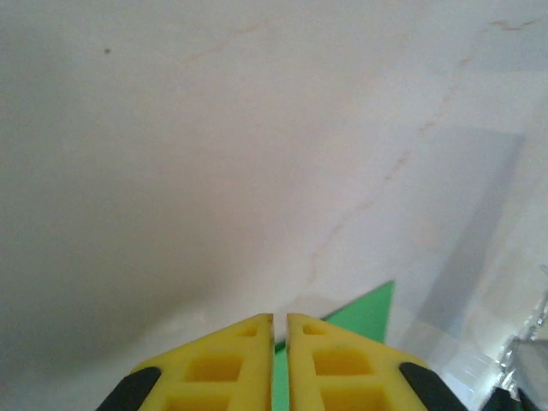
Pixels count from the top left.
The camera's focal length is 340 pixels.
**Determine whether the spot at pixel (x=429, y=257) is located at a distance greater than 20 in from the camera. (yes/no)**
No.

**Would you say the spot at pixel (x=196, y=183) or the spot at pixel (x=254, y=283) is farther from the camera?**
spot at pixel (x=254, y=283)

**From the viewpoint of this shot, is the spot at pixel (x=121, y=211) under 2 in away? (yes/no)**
No.

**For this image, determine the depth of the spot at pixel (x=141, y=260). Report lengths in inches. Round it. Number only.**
3

